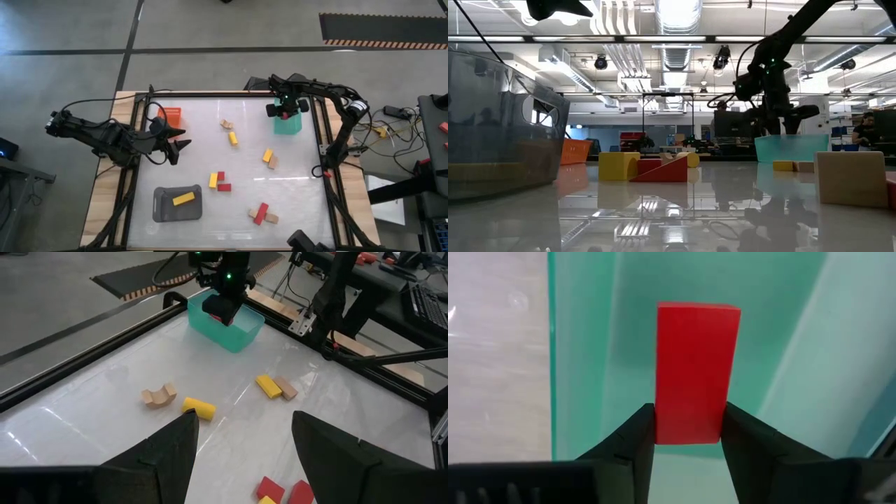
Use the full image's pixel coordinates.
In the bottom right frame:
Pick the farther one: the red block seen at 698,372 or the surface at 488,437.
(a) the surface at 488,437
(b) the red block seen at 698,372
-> (a)
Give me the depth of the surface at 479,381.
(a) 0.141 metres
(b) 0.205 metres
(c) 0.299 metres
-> (a)
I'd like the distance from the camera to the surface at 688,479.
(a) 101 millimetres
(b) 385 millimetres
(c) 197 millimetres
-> (c)
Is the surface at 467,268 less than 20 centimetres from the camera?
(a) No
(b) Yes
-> (b)
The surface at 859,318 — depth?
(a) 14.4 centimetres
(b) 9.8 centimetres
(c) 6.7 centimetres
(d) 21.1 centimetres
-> (a)
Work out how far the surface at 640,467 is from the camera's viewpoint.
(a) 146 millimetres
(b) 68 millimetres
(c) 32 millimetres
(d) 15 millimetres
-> (b)
